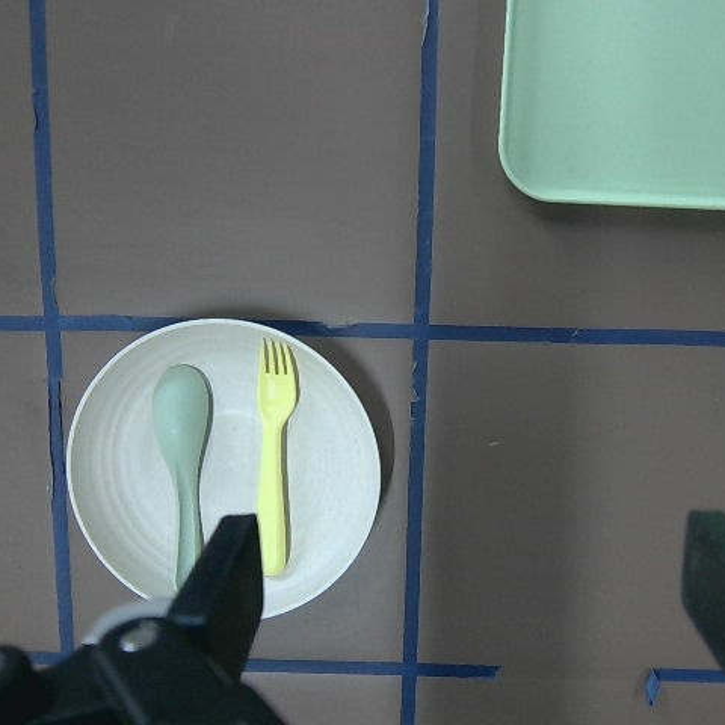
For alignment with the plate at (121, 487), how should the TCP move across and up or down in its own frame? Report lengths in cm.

left by 21.6 cm and down by 10.8 cm

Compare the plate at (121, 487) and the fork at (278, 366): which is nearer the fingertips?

the fork

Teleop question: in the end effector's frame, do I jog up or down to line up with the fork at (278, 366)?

down

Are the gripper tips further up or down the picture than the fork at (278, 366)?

down

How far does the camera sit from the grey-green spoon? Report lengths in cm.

45.6 cm

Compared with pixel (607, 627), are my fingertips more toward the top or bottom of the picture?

top

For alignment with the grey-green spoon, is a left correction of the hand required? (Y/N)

Y

